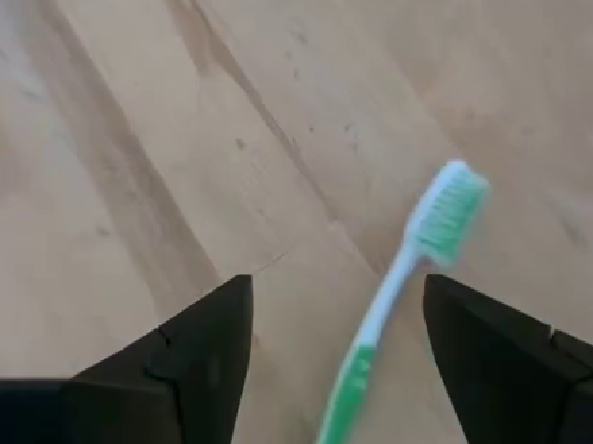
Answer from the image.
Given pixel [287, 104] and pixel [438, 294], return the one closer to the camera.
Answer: pixel [438, 294]
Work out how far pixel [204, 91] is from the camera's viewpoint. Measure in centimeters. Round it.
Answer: 15 cm
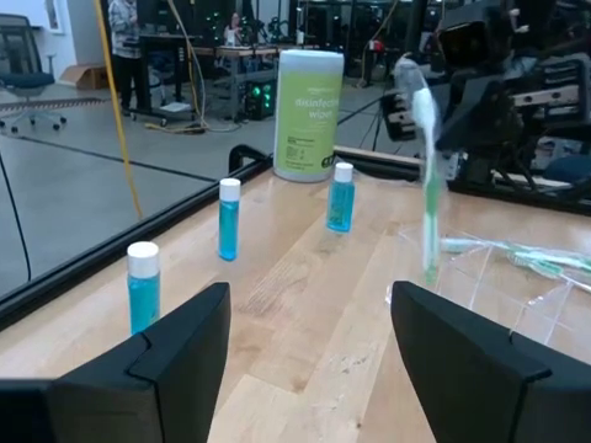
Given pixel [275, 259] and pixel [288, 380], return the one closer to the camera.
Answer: pixel [288, 380]
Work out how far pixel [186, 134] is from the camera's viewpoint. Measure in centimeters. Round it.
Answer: 422 cm
